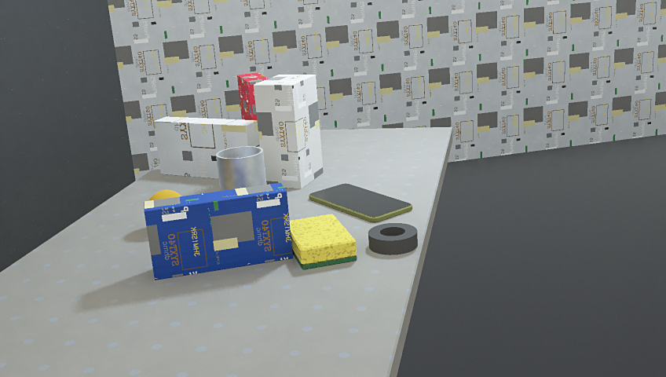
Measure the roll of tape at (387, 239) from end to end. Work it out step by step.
Actual span ≈ 6.0 cm
Endpoints: (368, 239), (417, 239)
Span in pixels = 417 - 368 = 49 px
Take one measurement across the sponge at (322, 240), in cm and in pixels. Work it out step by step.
Actual span ≈ 7.3 cm
Endpoints: (292, 246), (351, 236)
Span in pixels = sqrt((351 - 292)^2 + (246 - 236)^2) = 60 px
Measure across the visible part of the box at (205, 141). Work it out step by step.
Actual span ≈ 10.2 cm
Endpoints: (204, 176), (207, 118)
Span in pixels = sqrt((207 - 204)^2 + (176 - 118)^2) = 58 px
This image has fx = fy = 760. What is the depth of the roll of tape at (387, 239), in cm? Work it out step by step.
Depth = focal length * actual span / span in pixels = 760 * 6.0 / 49 = 93.1 cm
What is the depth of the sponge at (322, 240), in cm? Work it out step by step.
Depth = focal length * actual span / span in pixels = 760 * 7.3 / 60 = 92.5 cm
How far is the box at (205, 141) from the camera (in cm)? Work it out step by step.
Depth = focal length * actual span / span in pixels = 760 * 10.2 / 58 = 133.7 cm
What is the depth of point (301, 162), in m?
1.22
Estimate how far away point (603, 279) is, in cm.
283.0
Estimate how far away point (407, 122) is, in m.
4.33
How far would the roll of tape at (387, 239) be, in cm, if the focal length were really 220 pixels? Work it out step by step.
Depth = focal length * actual span / span in pixels = 220 * 6.0 / 49 = 26.9 cm
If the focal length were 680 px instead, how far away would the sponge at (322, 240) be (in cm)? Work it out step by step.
Depth = focal length * actual span / span in pixels = 680 * 7.3 / 60 = 82.7 cm
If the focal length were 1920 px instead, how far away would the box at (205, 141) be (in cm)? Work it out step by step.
Depth = focal length * actual span / span in pixels = 1920 * 10.2 / 58 = 337.7 cm
